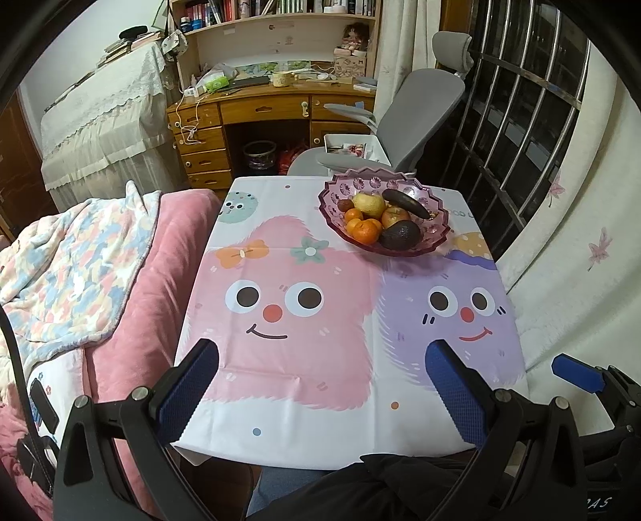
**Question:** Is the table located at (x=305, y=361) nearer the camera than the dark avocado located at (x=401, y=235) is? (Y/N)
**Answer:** Y

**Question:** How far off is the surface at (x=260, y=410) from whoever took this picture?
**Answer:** around 12.7 in

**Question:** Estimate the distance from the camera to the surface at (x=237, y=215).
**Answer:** around 21.6 in

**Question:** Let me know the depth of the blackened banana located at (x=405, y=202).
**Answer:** around 18.2 in

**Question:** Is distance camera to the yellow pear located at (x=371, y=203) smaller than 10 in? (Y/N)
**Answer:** N

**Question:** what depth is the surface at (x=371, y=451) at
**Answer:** around 11.4 in

